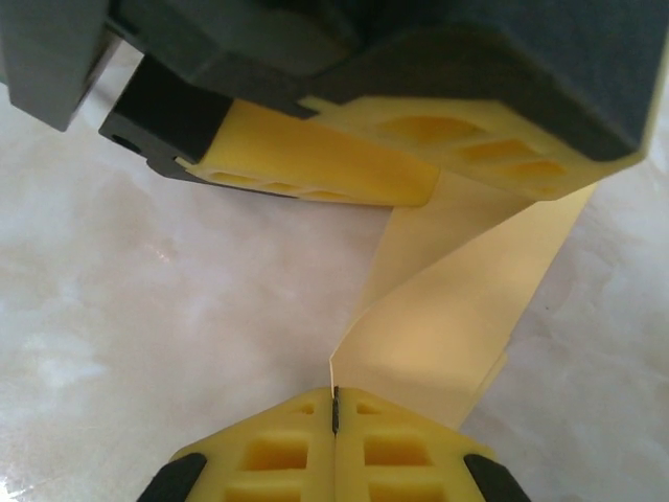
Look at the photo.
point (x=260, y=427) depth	7 centimeters.
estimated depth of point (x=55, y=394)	10 centimeters.
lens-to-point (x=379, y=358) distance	11 centimeters.
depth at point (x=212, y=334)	11 centimeters.
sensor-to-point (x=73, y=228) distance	11 centimeters.
